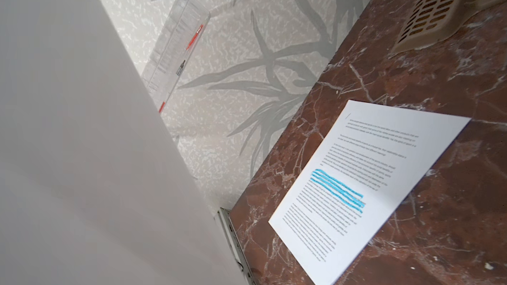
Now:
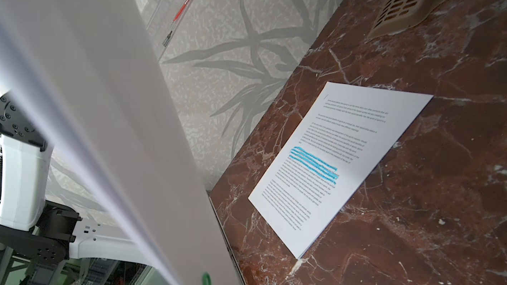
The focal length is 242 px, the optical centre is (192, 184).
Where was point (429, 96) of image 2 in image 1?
[466, 119]
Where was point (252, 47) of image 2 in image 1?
[267, 65]
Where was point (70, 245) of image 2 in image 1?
moved
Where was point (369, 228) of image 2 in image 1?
[403, 267]
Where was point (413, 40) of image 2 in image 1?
[443, 56]
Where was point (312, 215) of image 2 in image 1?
[338, 246]
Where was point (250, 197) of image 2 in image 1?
[270, 221]
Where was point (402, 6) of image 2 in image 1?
[429, 19]
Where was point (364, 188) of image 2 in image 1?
[395, 220]
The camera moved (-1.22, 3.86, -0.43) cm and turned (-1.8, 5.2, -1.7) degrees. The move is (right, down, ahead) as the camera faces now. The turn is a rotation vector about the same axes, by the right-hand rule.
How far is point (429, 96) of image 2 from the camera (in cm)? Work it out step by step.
Same point in image 1: (466, 119)
Lens distortion: small, but non-square pixels can throw off triangulation
Estimated depth ≈ 34.6 cm
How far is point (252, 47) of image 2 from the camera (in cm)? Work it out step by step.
Same point in image 1: (267, 65)
Lens distortion: small, but non-square pixels can throw off triangulation
Estimated depth ≈ 67.7 cm
